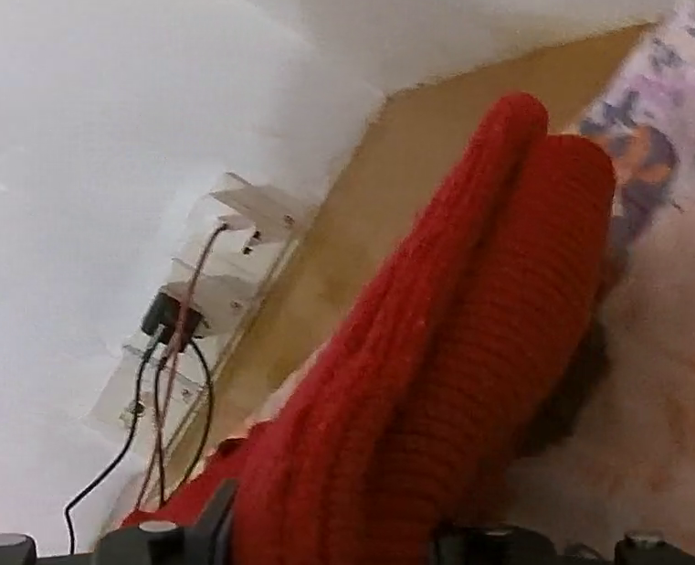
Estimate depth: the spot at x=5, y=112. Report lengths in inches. 22 inches
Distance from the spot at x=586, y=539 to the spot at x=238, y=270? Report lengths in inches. 19 inches
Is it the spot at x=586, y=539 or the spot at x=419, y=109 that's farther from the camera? the spot at x=419, y=109
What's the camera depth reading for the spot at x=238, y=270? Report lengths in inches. 25 inches
